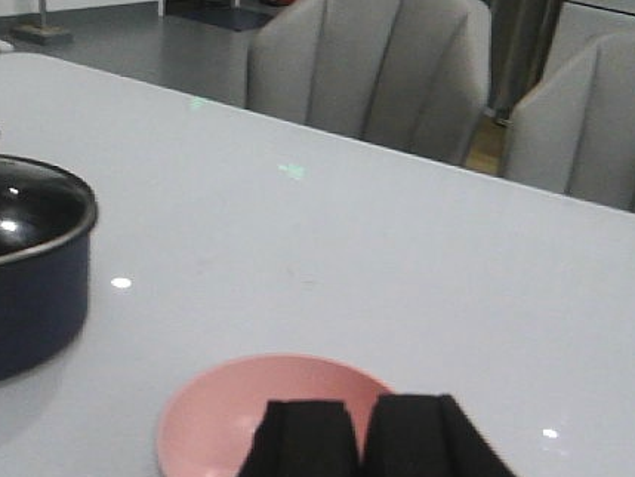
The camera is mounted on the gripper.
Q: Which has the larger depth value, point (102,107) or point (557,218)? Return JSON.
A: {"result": "point (102,107)"}
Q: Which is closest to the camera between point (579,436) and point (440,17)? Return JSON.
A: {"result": "point (579,436)"}
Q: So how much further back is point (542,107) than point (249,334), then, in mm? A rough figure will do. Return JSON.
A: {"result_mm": 698}
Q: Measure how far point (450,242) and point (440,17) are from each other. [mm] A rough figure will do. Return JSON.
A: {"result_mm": 789}
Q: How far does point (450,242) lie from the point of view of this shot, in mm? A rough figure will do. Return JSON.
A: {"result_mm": 731}
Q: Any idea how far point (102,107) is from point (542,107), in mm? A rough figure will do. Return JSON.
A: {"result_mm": 716}
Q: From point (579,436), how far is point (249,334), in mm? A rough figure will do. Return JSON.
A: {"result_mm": 241}
